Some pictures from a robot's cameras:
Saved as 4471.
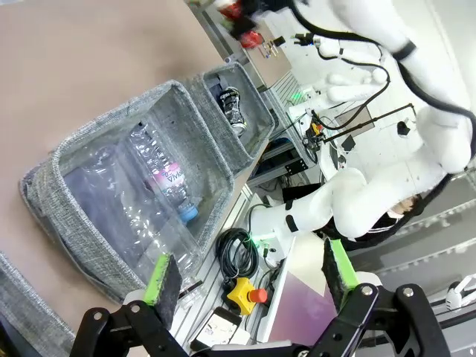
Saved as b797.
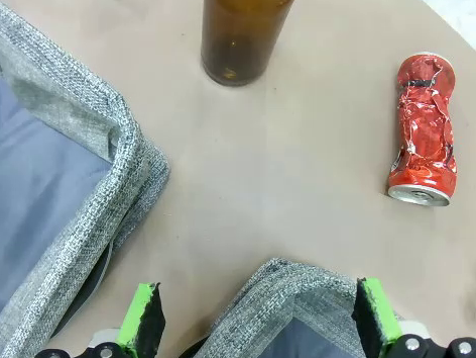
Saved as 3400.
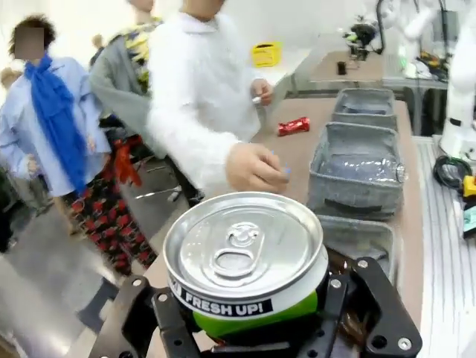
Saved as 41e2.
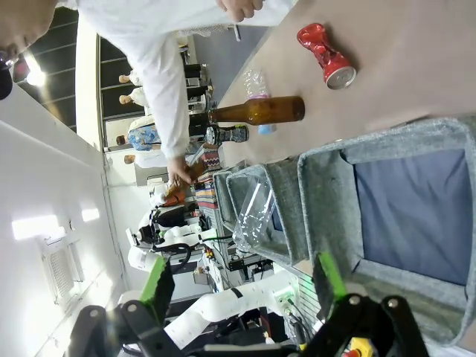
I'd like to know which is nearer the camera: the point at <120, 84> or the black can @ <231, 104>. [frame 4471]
the point at <120, 84>
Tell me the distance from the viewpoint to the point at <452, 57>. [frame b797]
roughly 0.316 meters
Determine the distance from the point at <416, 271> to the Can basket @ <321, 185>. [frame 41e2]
roughly 0.205 meters
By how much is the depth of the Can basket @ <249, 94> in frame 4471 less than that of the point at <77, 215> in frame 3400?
0.407 meters
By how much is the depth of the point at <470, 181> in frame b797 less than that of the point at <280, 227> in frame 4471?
0.518 meters
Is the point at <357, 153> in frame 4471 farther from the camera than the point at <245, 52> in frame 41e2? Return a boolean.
true
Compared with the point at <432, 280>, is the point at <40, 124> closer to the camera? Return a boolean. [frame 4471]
true
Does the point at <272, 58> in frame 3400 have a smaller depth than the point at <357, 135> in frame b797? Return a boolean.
false
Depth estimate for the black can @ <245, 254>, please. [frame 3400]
roughly 0.098 meters
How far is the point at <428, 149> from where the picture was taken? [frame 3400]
roughly 0.907 meters
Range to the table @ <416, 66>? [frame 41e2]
roughly 0.250 meters
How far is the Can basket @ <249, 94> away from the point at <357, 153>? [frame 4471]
roughly 2.834 meters
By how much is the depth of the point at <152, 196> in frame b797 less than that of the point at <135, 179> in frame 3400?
2.125 meters
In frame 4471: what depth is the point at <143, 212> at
roughly 0.399 meters
